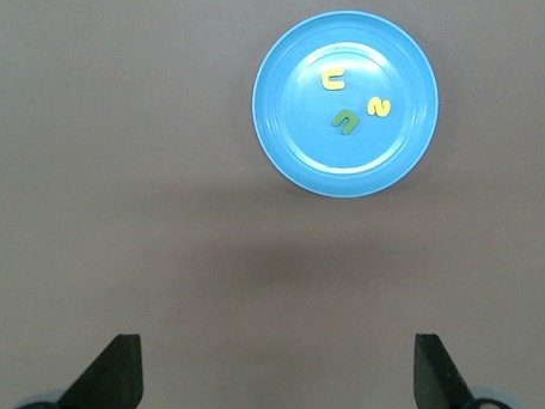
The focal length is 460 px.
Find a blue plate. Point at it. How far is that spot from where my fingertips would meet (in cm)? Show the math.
Where the fingertips would meet: pixel (279, 344), depth ≈ 16.4 cm
Blue plate: pixel (330, 128), depth ≈ 51.4 cm
Ahead = object depth − fingertip depth = 51.4 − 16.4 = 35.0 cm
Right of the fingertips ≈ 3.5 cm
Down from the fingertips ≈ -10.7 cm
Distance = √(ahead² + right² + down²) = √(35.0² + 3.5² + (-10.7)²) = 36.8 cm
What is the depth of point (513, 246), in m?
0.546
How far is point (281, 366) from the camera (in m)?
0.572
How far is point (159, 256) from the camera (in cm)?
54.8
